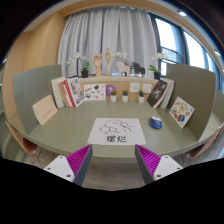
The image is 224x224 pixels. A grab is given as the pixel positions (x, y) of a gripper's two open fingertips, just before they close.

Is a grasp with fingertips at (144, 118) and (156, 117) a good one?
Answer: No

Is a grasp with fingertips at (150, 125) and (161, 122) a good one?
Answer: Yes

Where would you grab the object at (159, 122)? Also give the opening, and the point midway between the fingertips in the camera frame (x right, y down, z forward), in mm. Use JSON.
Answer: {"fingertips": [[148, 122], [162, 124]], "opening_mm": 85, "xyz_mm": [247, 68, 451]}

